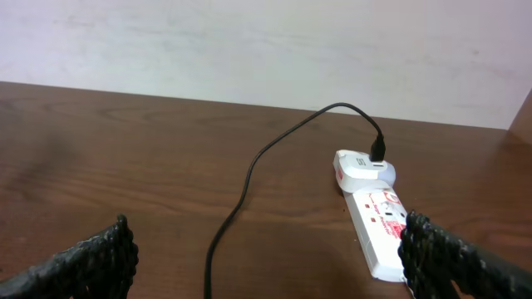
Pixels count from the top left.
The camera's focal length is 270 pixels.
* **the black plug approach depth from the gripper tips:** 23.9 centimetres.
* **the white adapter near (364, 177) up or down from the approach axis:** Down.
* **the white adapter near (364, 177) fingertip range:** 26.7 centimetres.
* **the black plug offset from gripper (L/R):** Right: 14.4 centimetres.
